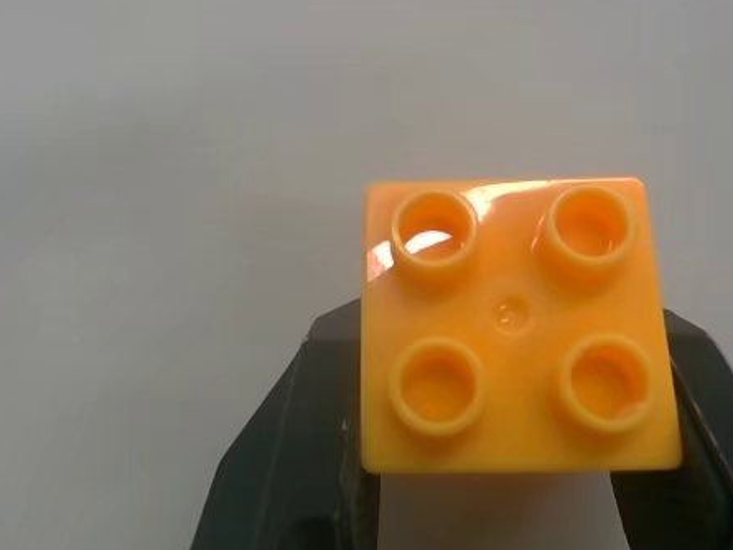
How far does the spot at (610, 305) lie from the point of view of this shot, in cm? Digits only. 7.1
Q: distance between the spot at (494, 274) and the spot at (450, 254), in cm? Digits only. 0.6
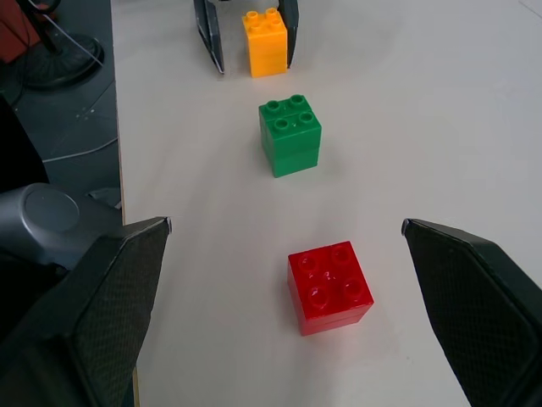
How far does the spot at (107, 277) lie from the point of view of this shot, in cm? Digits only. 6.2
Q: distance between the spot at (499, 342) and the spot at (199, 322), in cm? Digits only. 13.9
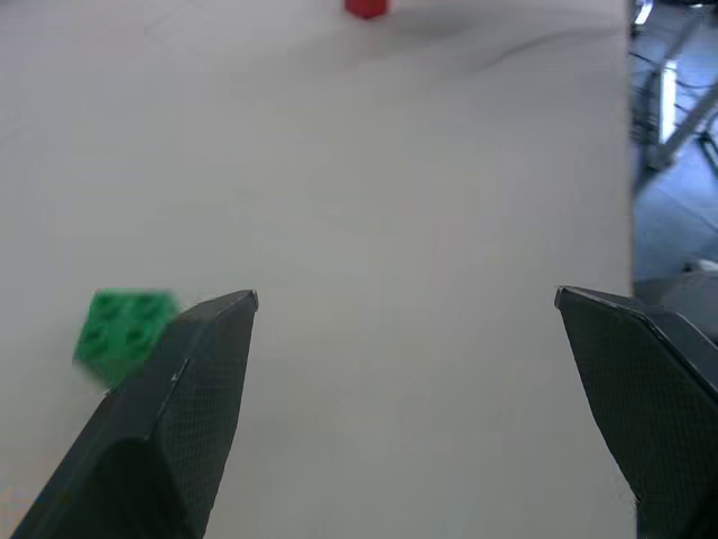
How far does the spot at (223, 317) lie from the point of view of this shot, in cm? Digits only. 8.1
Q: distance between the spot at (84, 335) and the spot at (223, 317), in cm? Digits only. 10.9
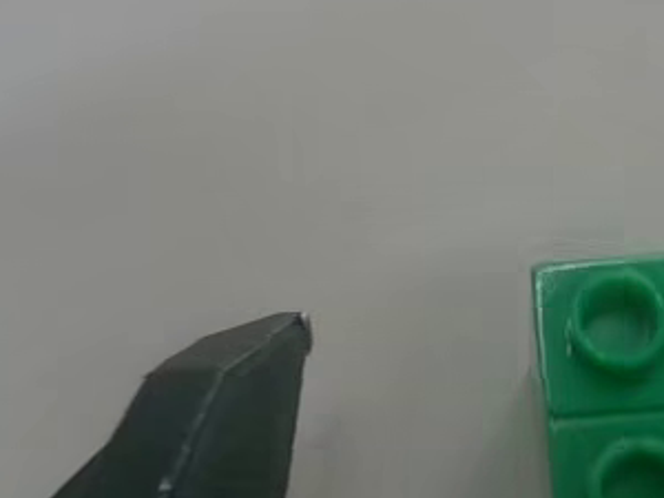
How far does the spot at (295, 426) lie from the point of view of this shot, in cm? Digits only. 10.5
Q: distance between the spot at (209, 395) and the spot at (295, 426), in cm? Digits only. 3.2
